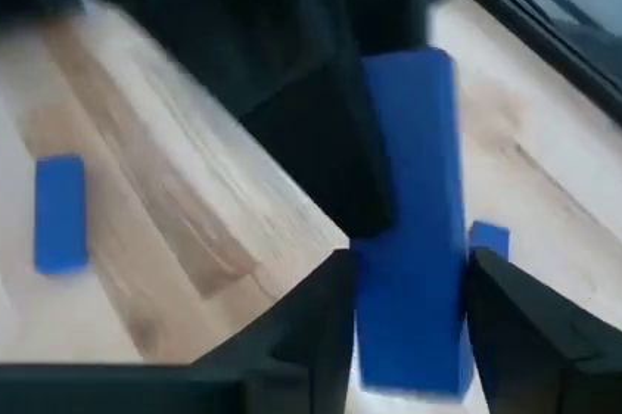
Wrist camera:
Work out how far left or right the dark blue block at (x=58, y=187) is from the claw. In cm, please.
I need to move sideways to line up with the dark blue block at (x=58, y=187), and the move is 19.7 centimeters left.
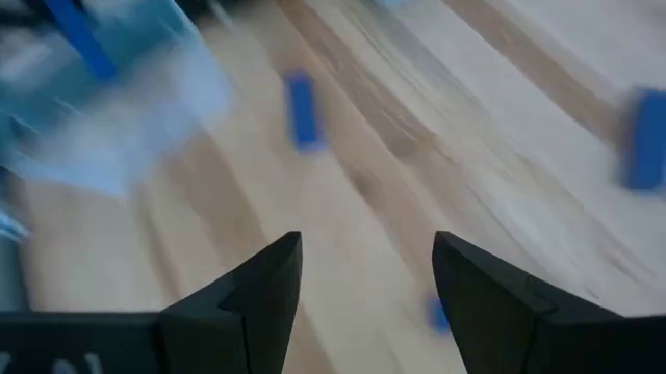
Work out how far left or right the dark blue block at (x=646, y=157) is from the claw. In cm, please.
I need to move sideways to line up with the dark blue block at (x=646, y=157), and the move is 20.7 centimeters right.
